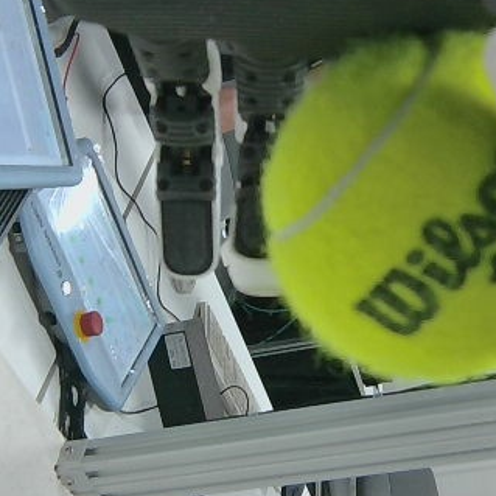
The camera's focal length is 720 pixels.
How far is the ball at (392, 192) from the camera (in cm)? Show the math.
True size ≈ 5.1 cm
Opposite edges: (344, 52), (458, 382)
Size in the image = √((458 − 344)² + (382 − 52)²) = 349 px
Depth = focal length × true size ÷ size in the image = 720 × 5.1 ÷ 349 = 10.5 cm
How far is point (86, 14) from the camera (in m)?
0.090
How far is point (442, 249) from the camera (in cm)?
9.8
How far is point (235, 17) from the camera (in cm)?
8.9
